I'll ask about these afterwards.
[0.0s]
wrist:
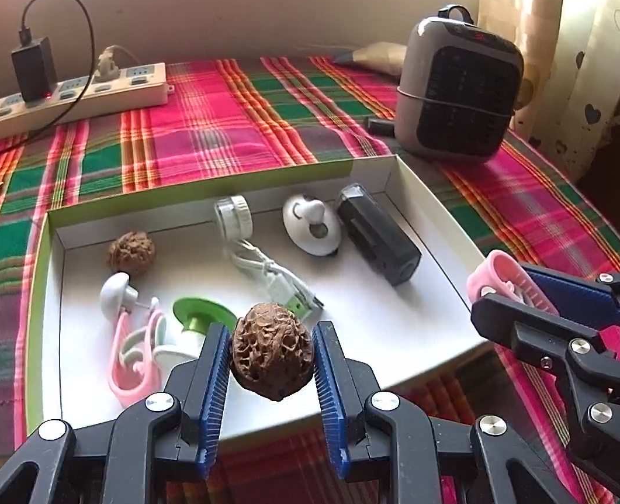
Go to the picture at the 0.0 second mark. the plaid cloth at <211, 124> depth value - 32.0 centimeters
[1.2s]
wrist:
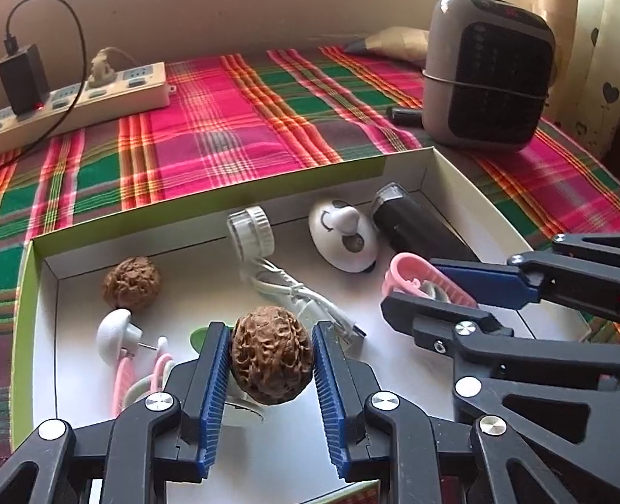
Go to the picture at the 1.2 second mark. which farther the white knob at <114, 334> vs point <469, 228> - point <469, 228>
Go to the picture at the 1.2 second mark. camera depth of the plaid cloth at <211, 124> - 28.8 centimeters
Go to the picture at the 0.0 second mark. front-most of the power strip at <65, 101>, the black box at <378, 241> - the black box
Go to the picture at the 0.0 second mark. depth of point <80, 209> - 17.8 centimeters
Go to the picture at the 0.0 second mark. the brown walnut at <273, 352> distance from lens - 9.9 centimeters
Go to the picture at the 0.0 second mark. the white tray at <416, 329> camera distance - 19.8 centimeters
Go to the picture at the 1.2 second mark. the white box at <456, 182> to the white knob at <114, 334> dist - 19.7 centimeters
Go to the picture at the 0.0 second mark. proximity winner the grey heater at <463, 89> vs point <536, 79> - the grey heater at <463, 89>
